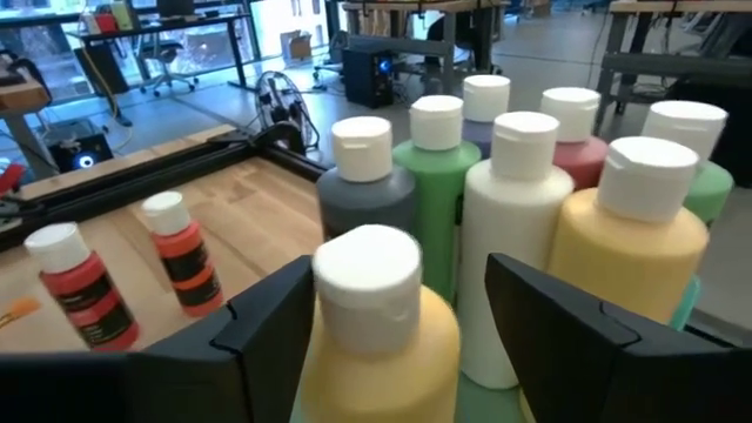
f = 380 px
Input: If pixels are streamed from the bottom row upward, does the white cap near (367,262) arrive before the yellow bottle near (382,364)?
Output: No
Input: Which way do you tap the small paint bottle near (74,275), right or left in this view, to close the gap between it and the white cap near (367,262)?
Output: Right
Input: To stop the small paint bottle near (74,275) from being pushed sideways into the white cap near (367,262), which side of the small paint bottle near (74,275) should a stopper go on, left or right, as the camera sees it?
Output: Right
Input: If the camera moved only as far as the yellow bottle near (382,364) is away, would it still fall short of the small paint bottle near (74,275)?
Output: Yes
